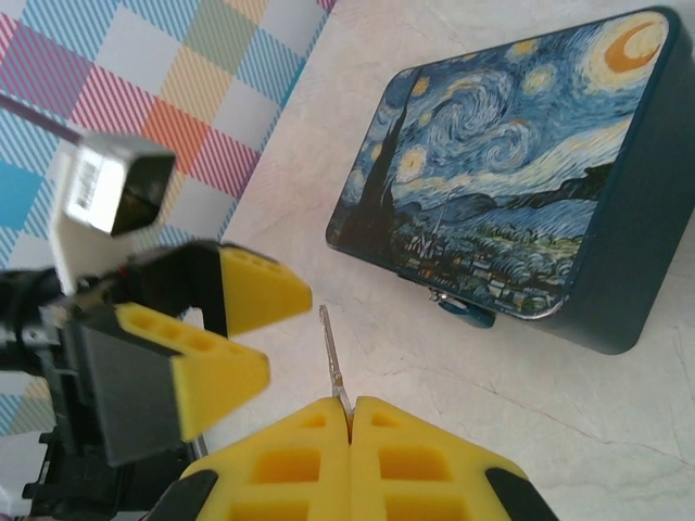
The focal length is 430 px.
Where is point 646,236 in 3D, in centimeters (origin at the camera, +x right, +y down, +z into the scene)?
(12.3, -1.0, 17.1)

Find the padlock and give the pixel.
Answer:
(462, 309)

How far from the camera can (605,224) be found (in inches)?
5.92

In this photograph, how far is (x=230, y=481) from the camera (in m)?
0.061

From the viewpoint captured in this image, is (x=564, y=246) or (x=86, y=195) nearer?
(x=564, y=246)

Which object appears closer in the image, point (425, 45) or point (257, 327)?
point (257, 327)

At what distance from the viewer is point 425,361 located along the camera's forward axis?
0.931 feet

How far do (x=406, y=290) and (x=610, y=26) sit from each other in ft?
0.652

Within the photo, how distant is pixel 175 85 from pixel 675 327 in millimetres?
677

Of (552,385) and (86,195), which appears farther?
(552,385)

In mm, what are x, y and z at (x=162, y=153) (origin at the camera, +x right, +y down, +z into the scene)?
(-87, -53, 206)

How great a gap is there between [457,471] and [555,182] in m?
0.139

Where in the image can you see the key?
(330, 350)

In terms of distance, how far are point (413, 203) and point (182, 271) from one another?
0.464ft

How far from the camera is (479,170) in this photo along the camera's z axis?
0.657ft

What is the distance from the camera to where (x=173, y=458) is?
484mm

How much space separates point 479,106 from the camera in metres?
0.215

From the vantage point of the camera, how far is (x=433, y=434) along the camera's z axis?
74 millimetres

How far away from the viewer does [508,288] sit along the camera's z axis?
0.168 meters
